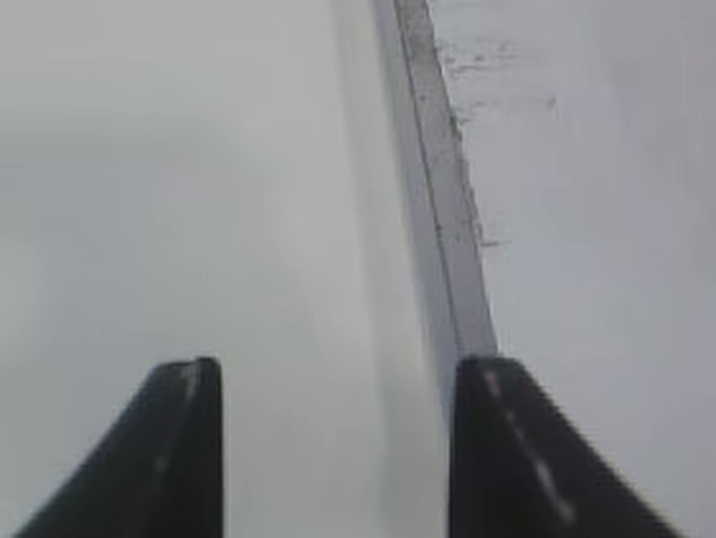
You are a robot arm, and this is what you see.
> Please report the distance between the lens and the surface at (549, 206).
about 14.8 in
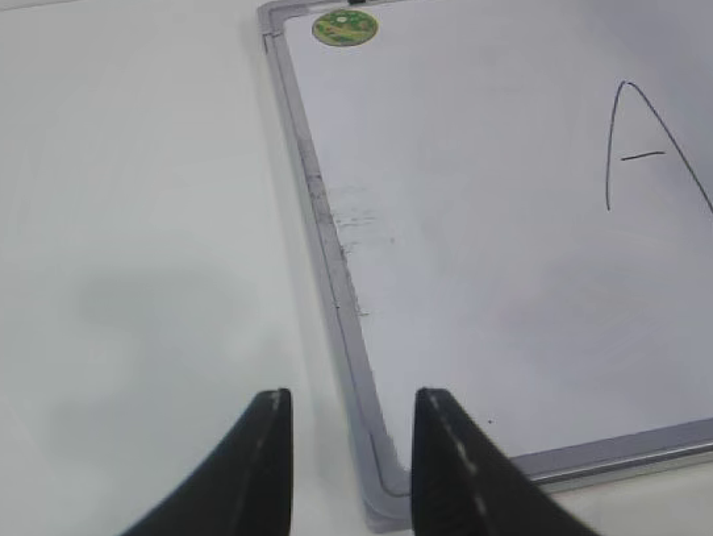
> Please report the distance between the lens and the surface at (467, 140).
about 17.9 in
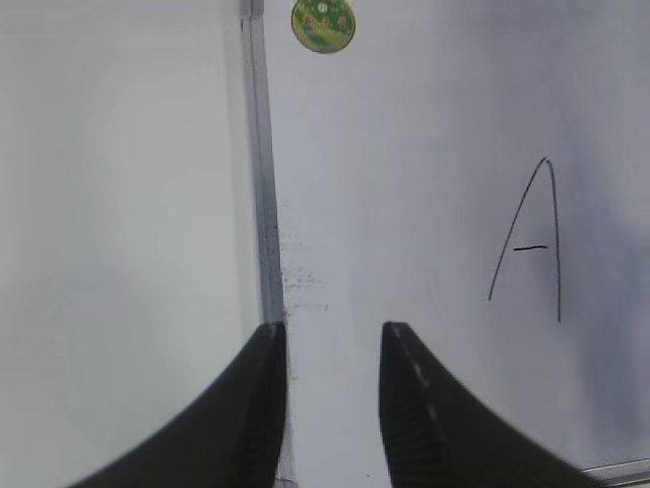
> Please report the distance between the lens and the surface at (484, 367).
about 15.8 in
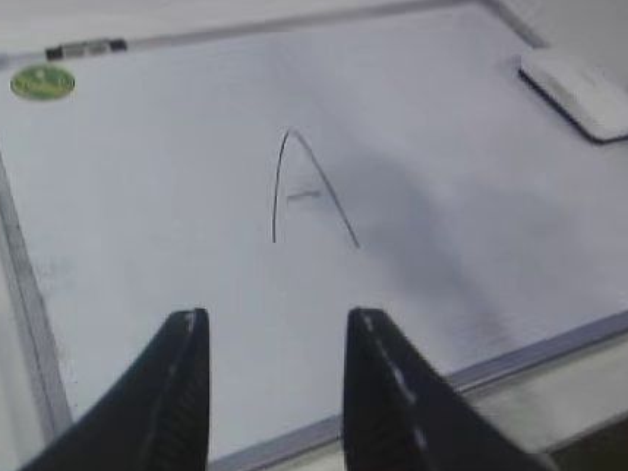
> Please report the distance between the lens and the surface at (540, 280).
about 22.2 in
